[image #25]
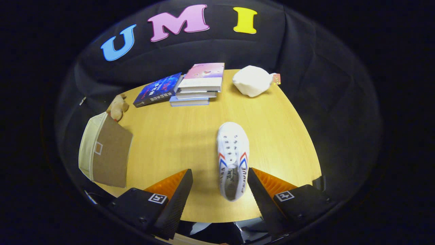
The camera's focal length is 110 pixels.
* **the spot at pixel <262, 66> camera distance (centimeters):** 66
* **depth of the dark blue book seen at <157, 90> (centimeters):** 43
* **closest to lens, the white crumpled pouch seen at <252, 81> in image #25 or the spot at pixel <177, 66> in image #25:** white crumpled pouch seen at <252, 81> in image #25
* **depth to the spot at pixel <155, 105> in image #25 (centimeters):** 46
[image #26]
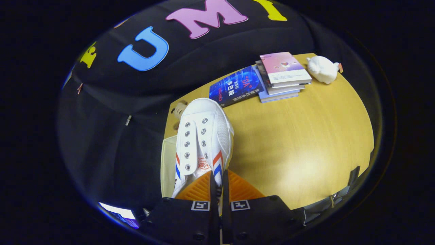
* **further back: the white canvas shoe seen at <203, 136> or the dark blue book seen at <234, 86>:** dark blue book
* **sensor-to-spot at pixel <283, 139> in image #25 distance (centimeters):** 31
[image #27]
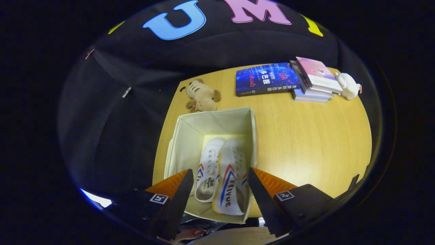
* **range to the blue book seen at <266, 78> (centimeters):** 39
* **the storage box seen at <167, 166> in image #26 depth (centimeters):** 36
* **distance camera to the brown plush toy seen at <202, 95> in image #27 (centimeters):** 46
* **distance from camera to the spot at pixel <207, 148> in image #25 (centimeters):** 32
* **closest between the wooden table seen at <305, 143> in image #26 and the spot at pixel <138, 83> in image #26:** wooden table seen at <305, 143> in image #26
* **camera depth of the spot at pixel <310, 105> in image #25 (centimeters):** 59
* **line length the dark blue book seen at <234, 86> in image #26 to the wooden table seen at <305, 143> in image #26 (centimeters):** 39
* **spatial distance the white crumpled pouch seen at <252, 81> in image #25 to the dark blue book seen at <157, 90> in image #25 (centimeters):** 41
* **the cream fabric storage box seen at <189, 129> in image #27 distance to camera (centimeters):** 34
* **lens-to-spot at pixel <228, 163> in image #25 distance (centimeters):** 24
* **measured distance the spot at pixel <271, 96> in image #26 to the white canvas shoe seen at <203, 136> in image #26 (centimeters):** 35
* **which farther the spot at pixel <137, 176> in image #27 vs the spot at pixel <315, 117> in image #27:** spot at pixel <137, 176> in image #27
